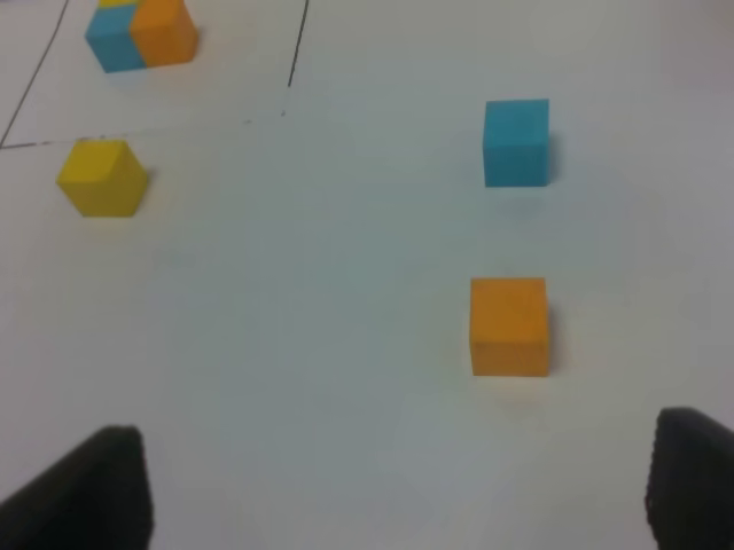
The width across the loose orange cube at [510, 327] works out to 39 mm.
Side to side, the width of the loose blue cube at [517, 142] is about 40 mm.
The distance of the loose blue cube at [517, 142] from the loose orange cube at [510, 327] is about 134 mm.
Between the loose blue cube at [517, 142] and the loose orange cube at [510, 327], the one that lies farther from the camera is the loose blue cube.
